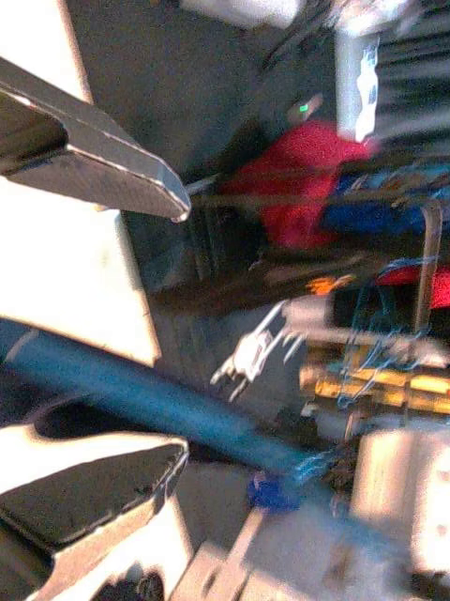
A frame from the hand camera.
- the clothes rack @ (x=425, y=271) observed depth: 86.3 centimetres
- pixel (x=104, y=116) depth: 7.6 centimetres
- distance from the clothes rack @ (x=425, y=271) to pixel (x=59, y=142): 93.5 centimetres
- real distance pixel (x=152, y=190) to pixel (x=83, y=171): 1.7 centimetres
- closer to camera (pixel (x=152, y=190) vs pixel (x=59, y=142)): Pixel (x=59, y=142)
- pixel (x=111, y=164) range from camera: 7.4 centimetres
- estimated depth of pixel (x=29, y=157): 7.1 centimetres
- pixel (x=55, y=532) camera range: 7.0 centimetres
